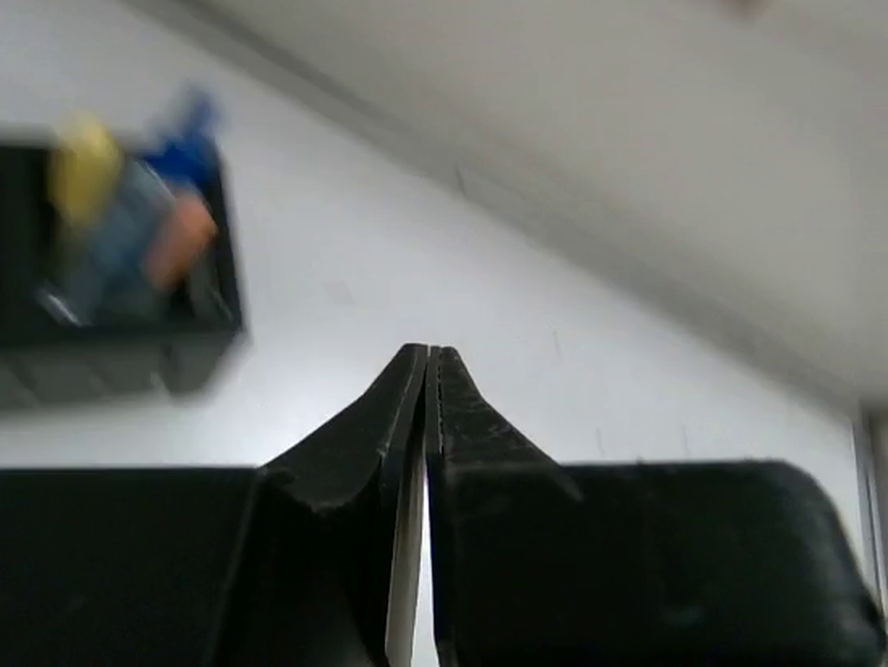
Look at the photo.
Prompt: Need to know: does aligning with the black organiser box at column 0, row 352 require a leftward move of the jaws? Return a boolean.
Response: true

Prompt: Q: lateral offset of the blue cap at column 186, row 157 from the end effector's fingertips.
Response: 12.4 centimeters to the left

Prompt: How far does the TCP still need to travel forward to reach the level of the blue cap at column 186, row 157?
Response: 16.3 centimeters

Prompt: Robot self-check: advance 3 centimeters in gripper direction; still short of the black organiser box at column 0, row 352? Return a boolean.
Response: true

